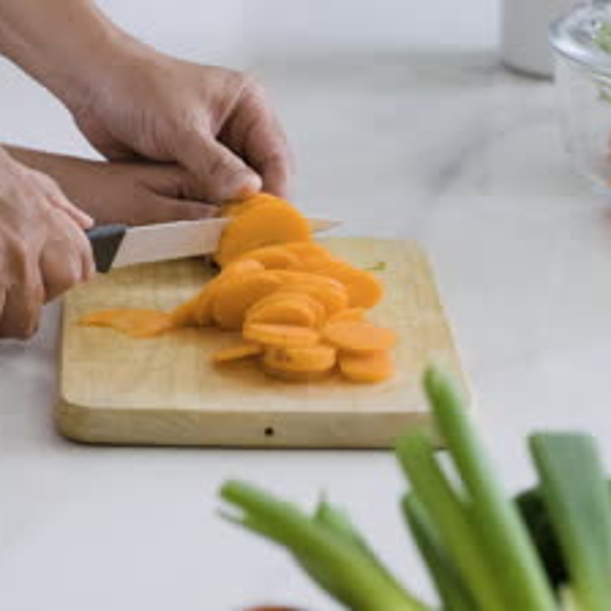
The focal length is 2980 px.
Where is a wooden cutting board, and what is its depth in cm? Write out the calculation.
Position in the image: (244, 391)
Endpoints: (64, 380), (451, 353)
Size in pixels = sqrt((451 - 64)^2 + (380 - 353)^2) = 388 px
Actual size ≈ 19.3 cm
Distance = focal length * actual size / size in pixels = 2980 * 19.3 / 388 = 148.2 cm
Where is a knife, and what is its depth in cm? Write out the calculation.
Position in the image: (165, 241)
Endpoints: (94, 249), (339, 222)
Size in pixels = sqrt((339 - 94)^2 + (249 - 222)^2) = 246 px
Actual size ≈ 13.6 cm
Distance = focal length * actual size / size in pixels = 2980 * 13.6 / 246 = 164.7 cm
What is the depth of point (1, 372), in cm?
155.4
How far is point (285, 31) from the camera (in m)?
2.190
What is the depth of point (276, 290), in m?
1.547
